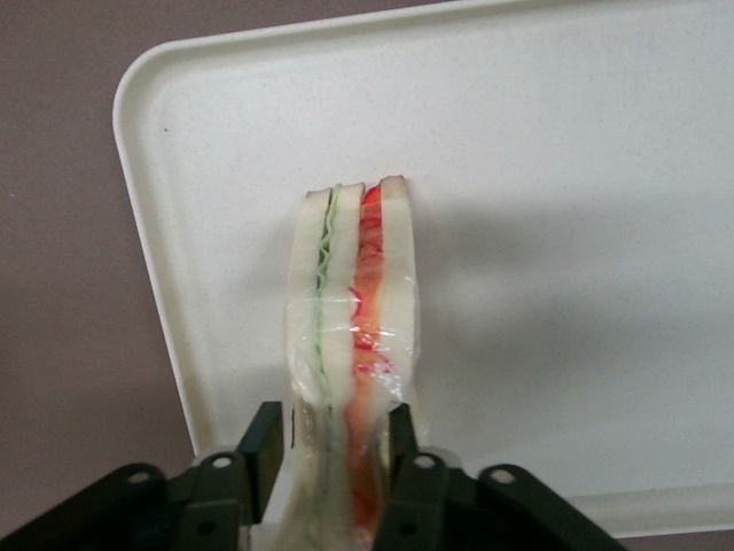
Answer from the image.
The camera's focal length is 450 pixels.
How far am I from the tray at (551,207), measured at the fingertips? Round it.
14 centimeters
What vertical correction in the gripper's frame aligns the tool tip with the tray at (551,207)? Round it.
8 centimeters up
